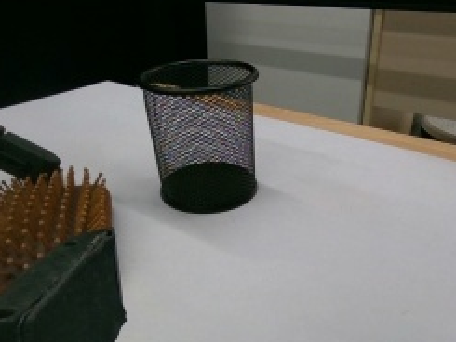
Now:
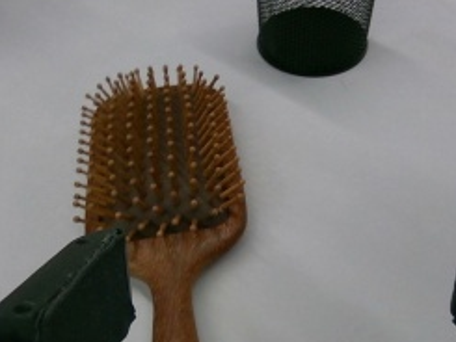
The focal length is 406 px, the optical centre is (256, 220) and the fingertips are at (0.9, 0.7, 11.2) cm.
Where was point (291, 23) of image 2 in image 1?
[187, 174]
